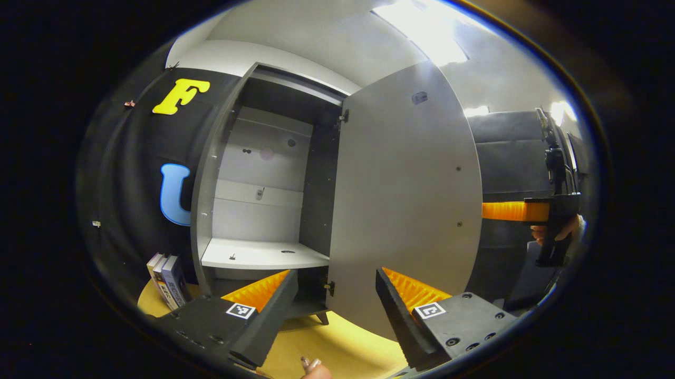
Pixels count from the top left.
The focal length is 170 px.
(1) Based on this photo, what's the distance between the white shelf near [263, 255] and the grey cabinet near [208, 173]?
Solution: 291mm
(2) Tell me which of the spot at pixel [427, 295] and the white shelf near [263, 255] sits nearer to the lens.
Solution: the spot at pixel [427, 295]
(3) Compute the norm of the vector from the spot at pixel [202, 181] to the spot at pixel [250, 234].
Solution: 379mm
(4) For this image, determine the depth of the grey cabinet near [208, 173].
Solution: 332mm
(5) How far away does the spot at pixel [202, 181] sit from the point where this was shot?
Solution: 275mm
